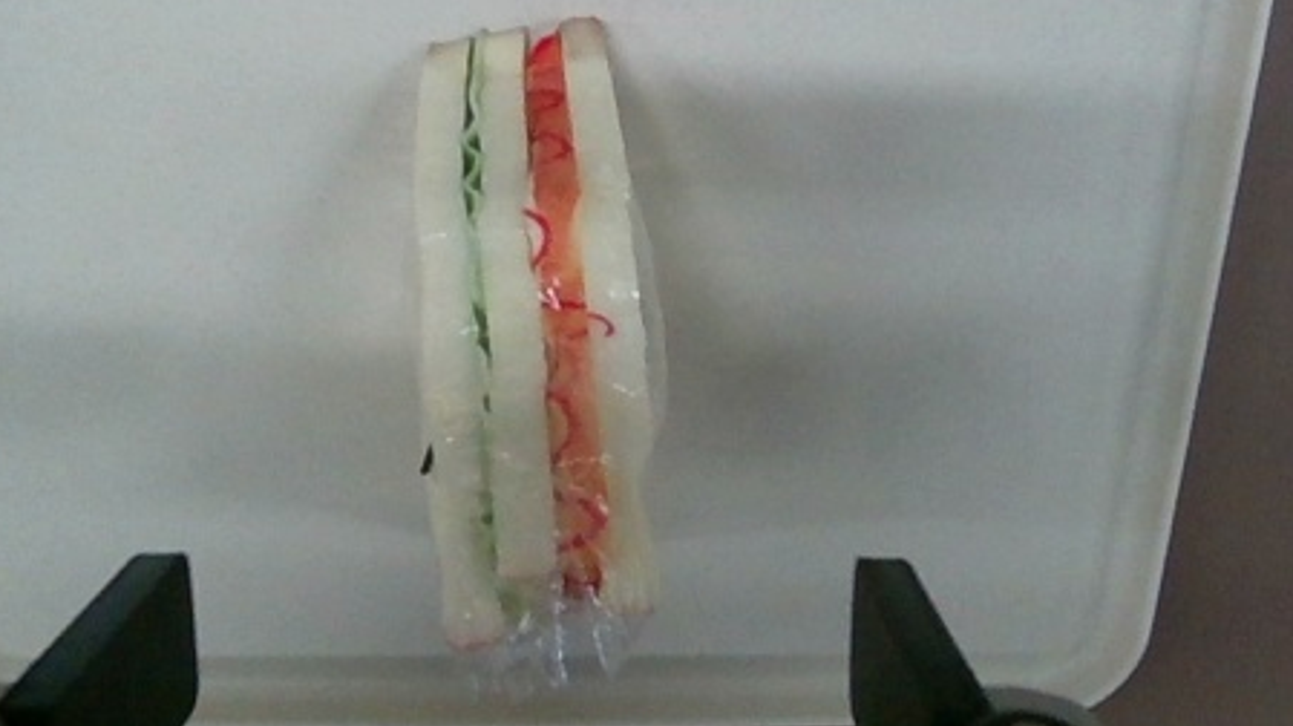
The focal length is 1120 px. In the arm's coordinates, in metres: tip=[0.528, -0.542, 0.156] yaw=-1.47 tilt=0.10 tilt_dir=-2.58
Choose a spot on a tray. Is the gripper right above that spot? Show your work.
Tray: at (105, 41)
Where the gripper would land: (540, 361)
Gap right in the picture ≈ -0.112 m
Gap up in the picture ≈ 0.064 m
Picture right, in the arm's axes = (cos(yaw), sin(yaw)) = (cos(-1.47), sin(-1.47)) = (0.101, -0.995)
Picture up, in the arm's axes = (-sin(yaw), cos(yaw)) = (0.995, 0.101)
Move = gap right * picture right + gap up * picture up = -0.112 * (0.101, -0.995) + 0.064 * (0.995, 0.101) = (0.052, 0.118) m
New position = tip + move = (0.528, -0.542) + (0.052, 0.118) = (0.580, -0.424) m
Distance to move = sqrt(0.052^2 + 0.118^2) = 0.129 m
Lined up (within 0.02 m)? 0.129 >= 0.02, so no
